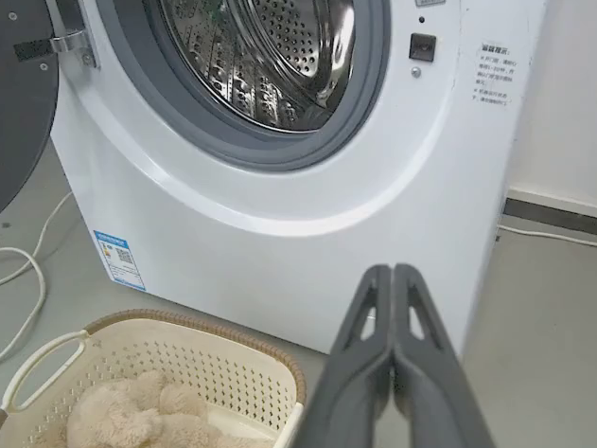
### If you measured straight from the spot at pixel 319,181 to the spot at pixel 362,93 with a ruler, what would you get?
12.3 cm

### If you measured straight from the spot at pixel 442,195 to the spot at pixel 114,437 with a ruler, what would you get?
43.0 cm

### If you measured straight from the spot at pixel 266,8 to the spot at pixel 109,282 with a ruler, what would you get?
56.0 cm

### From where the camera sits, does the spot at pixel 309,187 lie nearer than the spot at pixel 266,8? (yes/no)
Yes

